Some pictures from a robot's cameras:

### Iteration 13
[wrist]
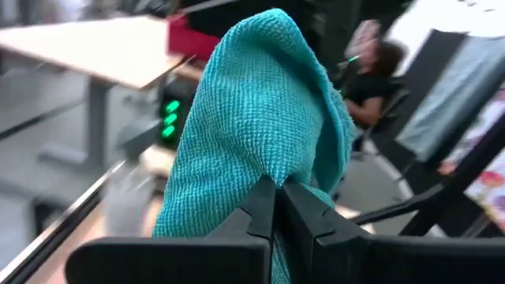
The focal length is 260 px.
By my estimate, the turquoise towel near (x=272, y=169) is 4 in from the camera.
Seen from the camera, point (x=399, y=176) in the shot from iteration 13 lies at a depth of 124 in.

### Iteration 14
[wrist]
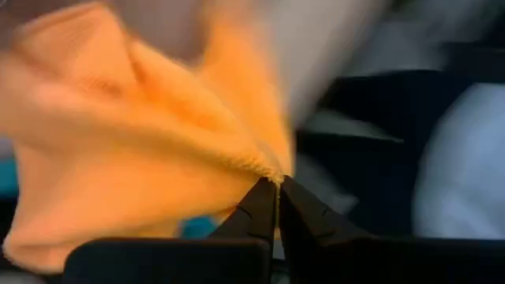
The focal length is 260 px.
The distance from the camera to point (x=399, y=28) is 14 in.
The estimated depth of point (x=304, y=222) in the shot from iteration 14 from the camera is 3 in.
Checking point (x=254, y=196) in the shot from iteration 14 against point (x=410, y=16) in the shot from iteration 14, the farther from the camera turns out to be point (x=410, y=16) in the shot from iteration 14.
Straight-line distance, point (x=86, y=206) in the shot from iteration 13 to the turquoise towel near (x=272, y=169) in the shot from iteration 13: 22 in.
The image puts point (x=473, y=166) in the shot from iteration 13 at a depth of 21 in.
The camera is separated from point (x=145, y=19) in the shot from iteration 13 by 101 in.
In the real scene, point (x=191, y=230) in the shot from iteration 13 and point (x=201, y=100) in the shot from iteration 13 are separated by 2 in, point to point.
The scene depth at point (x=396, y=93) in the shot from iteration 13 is 80 in.
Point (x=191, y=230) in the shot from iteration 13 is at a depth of 4 in.
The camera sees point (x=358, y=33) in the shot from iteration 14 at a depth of 13 in.
